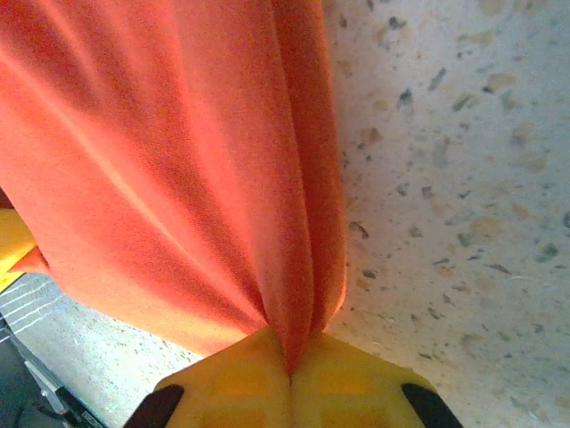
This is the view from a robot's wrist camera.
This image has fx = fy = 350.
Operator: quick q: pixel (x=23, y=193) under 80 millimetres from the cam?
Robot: No
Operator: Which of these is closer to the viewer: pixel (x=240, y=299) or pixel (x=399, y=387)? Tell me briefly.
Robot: I'd say pixel (x=399, y=387).
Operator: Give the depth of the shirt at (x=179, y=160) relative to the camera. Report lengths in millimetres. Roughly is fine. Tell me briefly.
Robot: The shirt at (x=179, y=160) sits about 85 millimetres away.
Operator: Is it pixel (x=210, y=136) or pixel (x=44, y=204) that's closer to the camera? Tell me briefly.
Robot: Looks like pixel (x=210, y=136).
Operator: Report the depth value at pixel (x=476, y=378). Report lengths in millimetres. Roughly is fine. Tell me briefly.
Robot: 69 millimetres.
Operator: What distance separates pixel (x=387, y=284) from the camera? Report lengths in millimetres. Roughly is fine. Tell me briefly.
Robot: It's roughly 73 millimetres from the lens.
